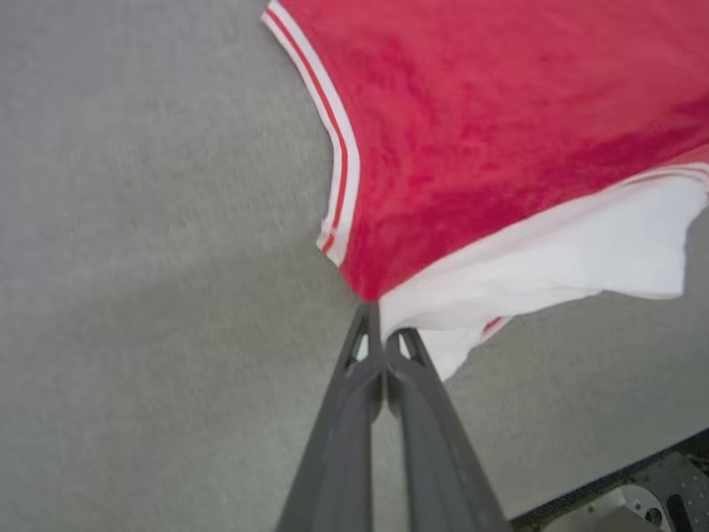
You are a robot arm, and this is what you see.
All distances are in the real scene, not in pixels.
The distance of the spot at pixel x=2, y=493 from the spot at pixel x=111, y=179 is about 19.7cm.
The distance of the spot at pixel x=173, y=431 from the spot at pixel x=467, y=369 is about 17.5cm.
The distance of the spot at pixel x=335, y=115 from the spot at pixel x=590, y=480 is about 28.0cm.
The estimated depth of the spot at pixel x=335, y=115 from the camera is 21.8cm.
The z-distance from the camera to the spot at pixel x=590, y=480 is 21.6cm.
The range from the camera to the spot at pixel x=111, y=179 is 23.6cm.
